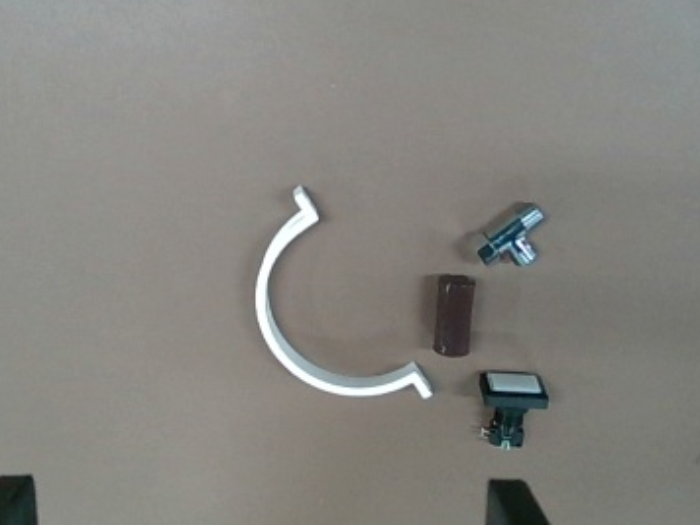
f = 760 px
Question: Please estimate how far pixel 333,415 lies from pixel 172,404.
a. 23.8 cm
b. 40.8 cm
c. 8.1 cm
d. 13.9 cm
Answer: d

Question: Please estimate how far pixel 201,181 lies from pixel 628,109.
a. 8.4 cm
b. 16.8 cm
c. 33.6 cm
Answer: c

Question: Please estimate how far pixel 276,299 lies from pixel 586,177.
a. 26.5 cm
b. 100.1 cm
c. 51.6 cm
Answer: a

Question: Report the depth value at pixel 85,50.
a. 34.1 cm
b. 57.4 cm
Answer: b

